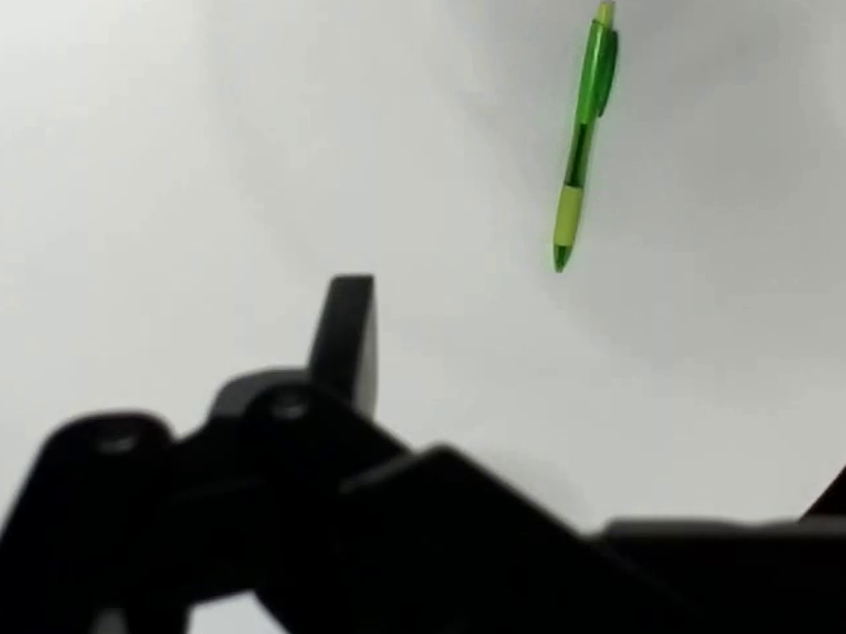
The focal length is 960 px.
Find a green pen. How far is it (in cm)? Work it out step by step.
Position in the image: (583, 135)
Opposite edges: (562, 270), (610, 1)
Size in pixels = sqrt((610 - 562)^2 + (270 - 1)^2) = 273 px
Real size ≈ 13.4 cm
Distance from the camera = focal length * real size / size in pixels = 960 * 13.4 / 273 = 47.1 cm
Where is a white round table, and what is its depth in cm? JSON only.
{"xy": [38, 122], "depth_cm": 43.4}
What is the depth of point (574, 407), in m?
0.53
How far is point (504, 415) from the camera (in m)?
0.53
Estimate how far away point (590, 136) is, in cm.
45.6
